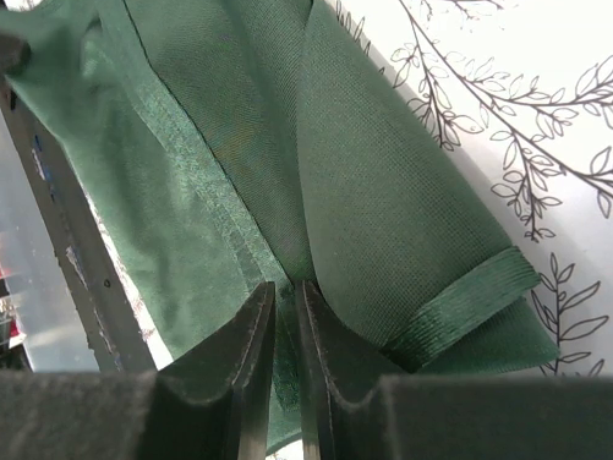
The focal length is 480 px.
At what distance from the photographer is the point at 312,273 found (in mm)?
137

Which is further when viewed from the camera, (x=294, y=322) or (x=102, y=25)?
(x=102, y=25)

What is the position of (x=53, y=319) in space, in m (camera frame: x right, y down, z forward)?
(-0.265, 0.094, 0.491)

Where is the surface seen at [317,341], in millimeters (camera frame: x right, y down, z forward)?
(2, 22, 96)

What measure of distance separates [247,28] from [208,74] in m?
0.027

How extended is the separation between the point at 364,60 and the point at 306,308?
0.060m

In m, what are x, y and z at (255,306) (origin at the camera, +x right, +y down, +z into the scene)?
(-0.013, 0.019, 0.120)

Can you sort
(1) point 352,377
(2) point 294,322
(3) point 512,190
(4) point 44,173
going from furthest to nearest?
(4) point 44,173 → (2) point 294,322 → (3) point 512,190 → (1) point 352,377

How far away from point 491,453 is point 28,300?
2.193ft

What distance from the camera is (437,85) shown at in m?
0.105

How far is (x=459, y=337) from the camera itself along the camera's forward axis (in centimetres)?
9.5

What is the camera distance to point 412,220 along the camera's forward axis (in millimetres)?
103

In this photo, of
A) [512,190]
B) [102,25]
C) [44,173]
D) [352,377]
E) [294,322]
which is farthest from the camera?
[44,173]

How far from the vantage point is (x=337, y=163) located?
113mm

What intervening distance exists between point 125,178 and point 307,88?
130 mm

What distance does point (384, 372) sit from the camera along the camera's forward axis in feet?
0.265

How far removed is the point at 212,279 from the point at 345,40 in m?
0.113

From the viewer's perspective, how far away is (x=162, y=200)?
204 millimetres

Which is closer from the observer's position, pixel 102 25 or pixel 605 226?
pixel 605 226

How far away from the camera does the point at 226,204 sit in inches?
6.35

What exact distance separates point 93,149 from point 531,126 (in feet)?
0.624

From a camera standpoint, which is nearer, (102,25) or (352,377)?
(352,377)

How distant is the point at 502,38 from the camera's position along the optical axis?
0.093 metres
